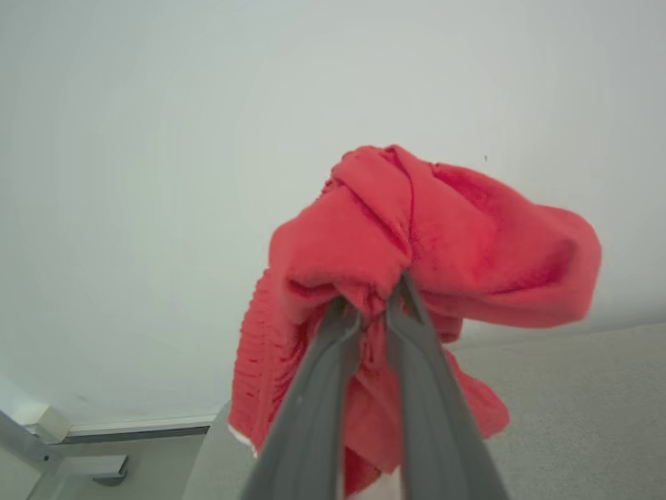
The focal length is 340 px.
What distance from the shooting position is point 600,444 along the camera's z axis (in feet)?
1.076

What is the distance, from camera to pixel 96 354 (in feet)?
2.019

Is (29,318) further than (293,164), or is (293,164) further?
(29,318)

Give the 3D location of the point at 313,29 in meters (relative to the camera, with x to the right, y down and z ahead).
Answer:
(-0.022, -0.248, 0.388)

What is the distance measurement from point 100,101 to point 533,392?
2.136ft

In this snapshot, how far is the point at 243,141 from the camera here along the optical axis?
1.458 ft

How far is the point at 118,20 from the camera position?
1.273ft

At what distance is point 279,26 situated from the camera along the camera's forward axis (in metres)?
0.386

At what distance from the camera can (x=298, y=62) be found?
1.320 ft

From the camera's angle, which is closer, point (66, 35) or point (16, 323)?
point (66, 35)

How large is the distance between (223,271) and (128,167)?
0.183 meters

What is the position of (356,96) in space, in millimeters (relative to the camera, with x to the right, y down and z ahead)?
(29, -188, 417)

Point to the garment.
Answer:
[424,237]

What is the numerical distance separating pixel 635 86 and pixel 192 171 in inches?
23.36

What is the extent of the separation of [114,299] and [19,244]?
14.5cm

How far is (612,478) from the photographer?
0.297 meters

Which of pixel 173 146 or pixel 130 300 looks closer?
pixel 173 146

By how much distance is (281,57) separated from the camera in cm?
40.1
